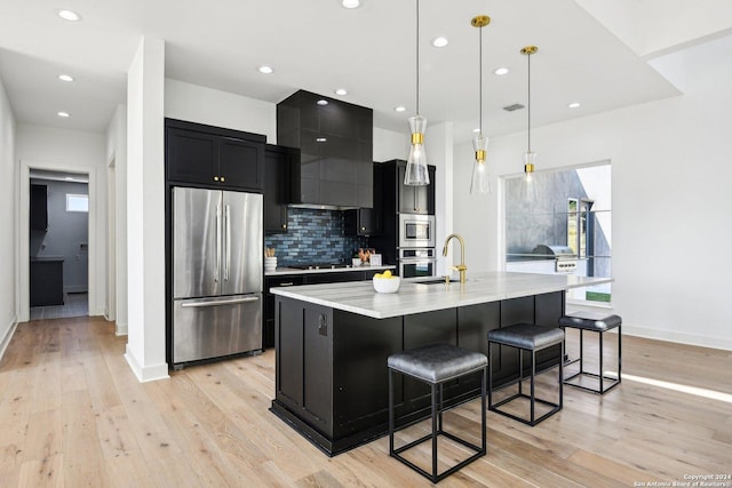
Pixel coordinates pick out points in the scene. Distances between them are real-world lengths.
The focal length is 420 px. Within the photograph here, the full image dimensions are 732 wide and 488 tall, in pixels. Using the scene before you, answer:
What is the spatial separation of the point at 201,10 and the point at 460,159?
204 inches

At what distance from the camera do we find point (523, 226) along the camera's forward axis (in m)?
6.78

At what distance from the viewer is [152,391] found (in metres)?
3.29

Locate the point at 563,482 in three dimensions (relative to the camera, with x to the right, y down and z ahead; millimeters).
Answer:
(960, 1163, 2027)

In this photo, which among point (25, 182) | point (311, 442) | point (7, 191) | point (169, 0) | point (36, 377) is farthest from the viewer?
point (25, 182)

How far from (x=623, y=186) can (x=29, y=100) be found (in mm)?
7391

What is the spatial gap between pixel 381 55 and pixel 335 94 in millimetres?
1160

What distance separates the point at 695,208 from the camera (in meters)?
4.73

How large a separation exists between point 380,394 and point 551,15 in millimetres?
3023

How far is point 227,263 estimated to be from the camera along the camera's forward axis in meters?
4.08

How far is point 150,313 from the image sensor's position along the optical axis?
142 inches

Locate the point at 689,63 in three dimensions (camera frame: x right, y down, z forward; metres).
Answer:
(3.59, -2.01, 4.62)

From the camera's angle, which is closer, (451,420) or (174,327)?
(451,420)

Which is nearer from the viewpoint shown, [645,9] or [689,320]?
[645,9]

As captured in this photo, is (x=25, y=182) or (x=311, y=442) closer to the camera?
(x=311, y=442)

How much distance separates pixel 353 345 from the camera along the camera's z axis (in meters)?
2.46

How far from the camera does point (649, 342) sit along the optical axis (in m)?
4.88

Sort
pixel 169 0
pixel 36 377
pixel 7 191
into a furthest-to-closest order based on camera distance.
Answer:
pixel 7 191
pixel 36 377
pixel 169 0

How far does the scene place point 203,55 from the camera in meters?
3.86

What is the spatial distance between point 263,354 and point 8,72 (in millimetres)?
3864

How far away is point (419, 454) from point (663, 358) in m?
3.29

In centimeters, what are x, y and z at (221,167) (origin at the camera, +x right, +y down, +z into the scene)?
(-144, -76, 414)

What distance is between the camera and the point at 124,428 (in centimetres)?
264
